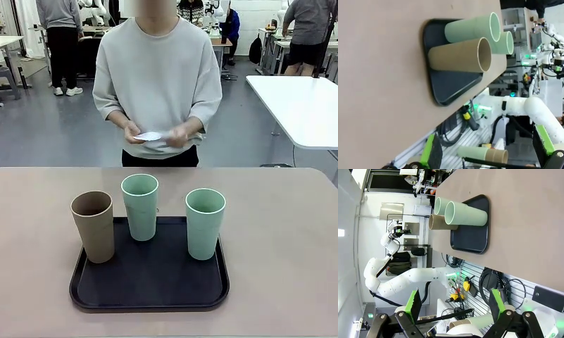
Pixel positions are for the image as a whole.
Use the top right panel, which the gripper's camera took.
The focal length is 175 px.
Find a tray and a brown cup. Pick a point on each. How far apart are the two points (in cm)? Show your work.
Tray: pixel (454, 86), depth ≈ 58.4 cm
Brown cup: pixel (460, 54), depth ≈ 40.8 cm
Offset in the image plane ≈ 10.1 cm
Depth offset = 58.4 - 40.8 = 17.6 cm
Distance = √(offset in the image plane² + depth offset²) = √(10.1² + 17.6²) = 20.3 cm
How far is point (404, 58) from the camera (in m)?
0.394
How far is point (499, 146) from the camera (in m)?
1.228
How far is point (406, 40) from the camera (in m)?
0.402
